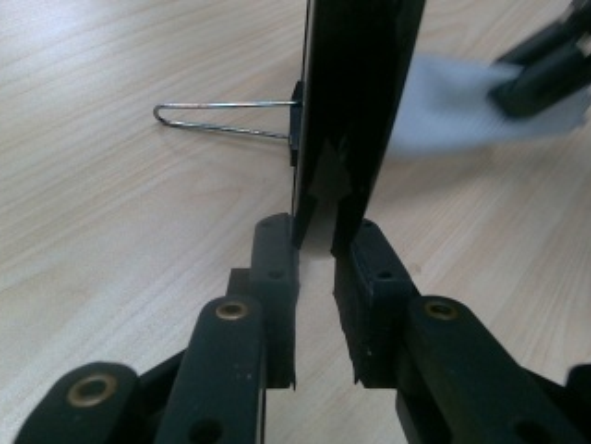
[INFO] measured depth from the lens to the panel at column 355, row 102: 6.5 cm
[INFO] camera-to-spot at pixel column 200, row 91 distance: 22.1 cm
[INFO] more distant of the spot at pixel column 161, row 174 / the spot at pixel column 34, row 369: the spot at pixel column 161, row 174
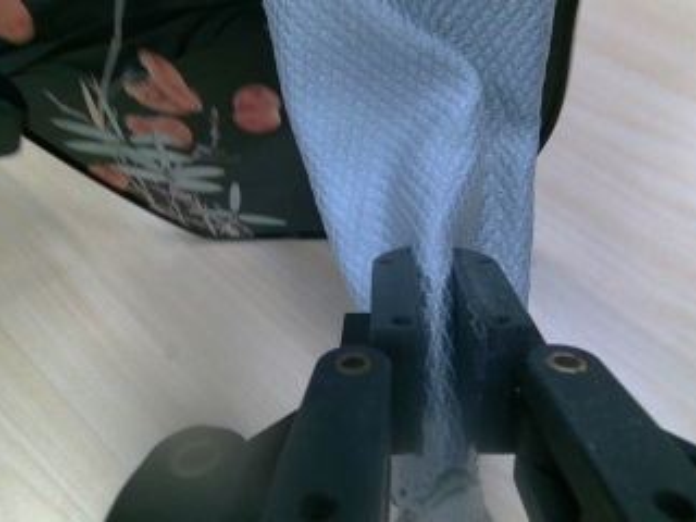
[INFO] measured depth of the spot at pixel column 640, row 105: 22.5 cm
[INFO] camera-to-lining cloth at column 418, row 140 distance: 9.8 cm
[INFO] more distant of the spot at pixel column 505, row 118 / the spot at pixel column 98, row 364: the spot at pixel column 98, row 364
